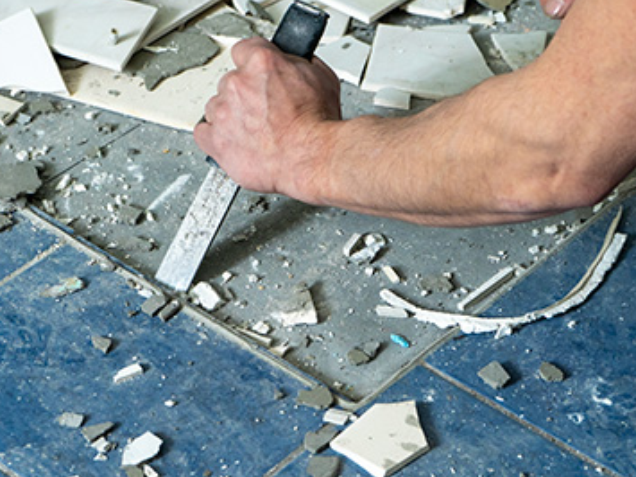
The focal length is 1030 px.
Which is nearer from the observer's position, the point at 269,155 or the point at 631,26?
the point at 631,26

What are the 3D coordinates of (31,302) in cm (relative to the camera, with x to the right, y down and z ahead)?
(-60, 13, 213)

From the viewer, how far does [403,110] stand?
2.73 meters

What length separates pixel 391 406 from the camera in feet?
6.40

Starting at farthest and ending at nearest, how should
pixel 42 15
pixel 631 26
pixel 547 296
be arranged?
pixel 42 15 → pixel 547 296 → pixel 631 26

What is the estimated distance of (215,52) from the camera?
2.88m

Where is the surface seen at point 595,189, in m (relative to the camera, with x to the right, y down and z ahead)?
(0.38, -0.07, 1.46)

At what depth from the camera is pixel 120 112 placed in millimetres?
2670

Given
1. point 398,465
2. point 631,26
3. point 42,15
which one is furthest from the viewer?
point 42,15

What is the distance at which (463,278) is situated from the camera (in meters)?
2.25

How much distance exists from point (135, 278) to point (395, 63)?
1.07m

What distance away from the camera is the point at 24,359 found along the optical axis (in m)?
2.01

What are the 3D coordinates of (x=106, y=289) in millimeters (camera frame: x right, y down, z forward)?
(-451, 109, 2170)

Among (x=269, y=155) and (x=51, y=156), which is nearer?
(x=269, y=155)

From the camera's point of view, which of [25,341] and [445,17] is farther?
[445,17]

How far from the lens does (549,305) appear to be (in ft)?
7.20

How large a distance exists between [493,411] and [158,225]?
0.87 m

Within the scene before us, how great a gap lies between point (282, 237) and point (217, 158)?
34cm

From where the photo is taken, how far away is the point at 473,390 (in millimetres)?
2012

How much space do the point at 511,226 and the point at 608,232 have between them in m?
0.21

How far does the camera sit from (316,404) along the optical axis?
1942 millimetres

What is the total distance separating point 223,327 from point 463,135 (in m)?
0.76

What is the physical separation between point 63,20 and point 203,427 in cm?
146
